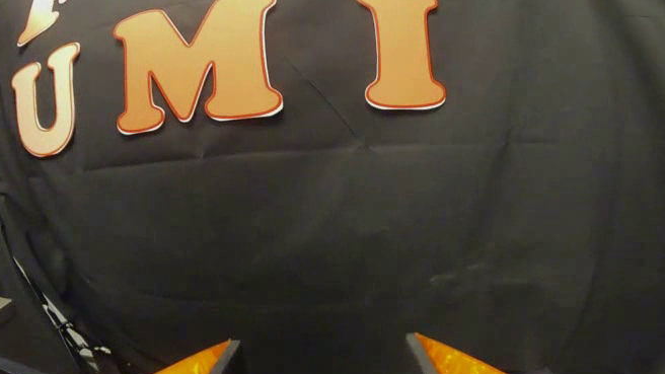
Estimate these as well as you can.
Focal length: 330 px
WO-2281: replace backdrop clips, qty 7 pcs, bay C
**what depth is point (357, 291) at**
73 centimetres or so.

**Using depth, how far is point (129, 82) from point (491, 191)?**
86 centimetres

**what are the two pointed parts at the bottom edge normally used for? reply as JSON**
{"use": "gripping and picking up objects"}

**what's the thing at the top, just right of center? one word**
Letter

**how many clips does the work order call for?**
7 pcs

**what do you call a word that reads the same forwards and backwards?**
It's called a palindrome.

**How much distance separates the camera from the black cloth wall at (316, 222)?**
Roughly 69 centimetres from the viewpoint.

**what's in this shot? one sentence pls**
A wrinkled black sheet with orange cutout letters stuck along the top, and two orange-tipped gripper fingers poking in at the bottom.

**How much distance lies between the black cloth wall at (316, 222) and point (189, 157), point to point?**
Looks like 32 centimetres.

